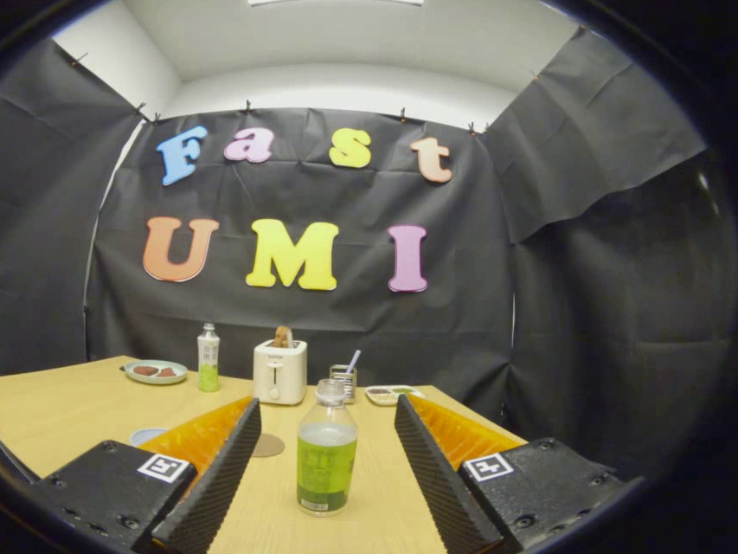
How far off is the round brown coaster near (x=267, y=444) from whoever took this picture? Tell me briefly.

13.9 in.

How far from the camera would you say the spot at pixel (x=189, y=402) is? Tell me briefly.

That's 18.3 in.

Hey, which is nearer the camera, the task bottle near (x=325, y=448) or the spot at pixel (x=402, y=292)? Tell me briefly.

The task bottle near (x=325, y=448), I think.

